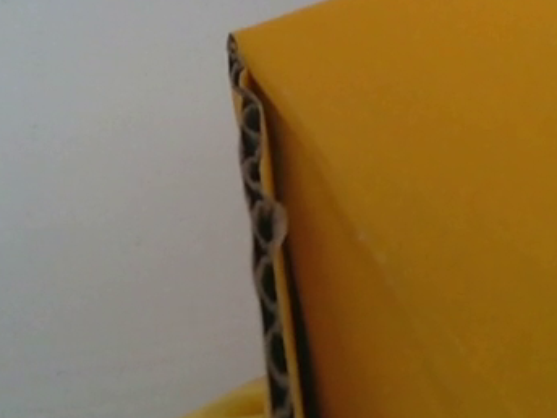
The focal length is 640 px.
> Point to the paper box, then give the depth in m.
(546,243), 0.07 m
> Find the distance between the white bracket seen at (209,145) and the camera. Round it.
I can't find the white bracket in this picture.
